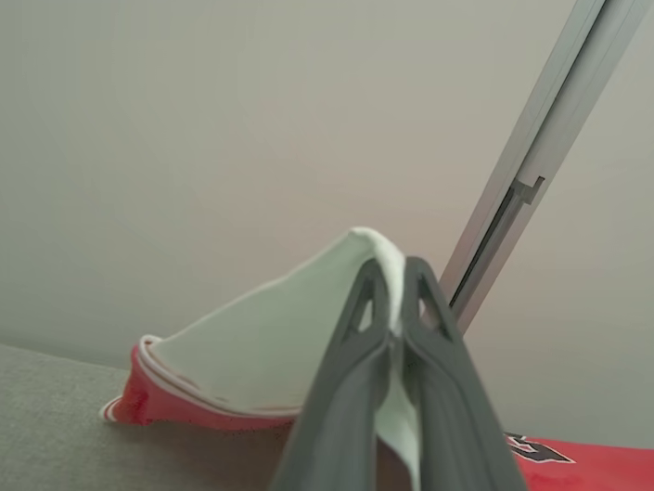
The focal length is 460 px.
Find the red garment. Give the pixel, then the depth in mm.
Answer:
(648, 483), 259 mm

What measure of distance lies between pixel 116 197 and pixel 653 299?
26.04 inches

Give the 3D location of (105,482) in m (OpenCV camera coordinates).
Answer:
(-0.096, 0.104, 0.216)

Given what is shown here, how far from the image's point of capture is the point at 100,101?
455 millimetres

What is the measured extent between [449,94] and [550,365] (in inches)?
15.94

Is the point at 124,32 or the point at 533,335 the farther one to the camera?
the point at 533,335

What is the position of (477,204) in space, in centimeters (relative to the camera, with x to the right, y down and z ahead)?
(16.9, -4.7, 49.4)

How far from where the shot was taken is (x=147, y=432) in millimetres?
250

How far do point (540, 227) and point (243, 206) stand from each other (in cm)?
33.9

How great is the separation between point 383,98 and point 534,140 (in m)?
0.17

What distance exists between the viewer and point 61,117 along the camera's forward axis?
0.46 metres

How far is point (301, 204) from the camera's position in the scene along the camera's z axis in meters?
0.49

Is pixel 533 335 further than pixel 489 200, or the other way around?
pixel 533 335

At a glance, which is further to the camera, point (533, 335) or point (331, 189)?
point (533, 335)

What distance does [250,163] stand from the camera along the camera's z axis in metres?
0.48

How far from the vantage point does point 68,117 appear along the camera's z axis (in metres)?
0.46

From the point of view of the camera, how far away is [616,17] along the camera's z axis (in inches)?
16.34

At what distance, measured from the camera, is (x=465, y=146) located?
466 millimetres
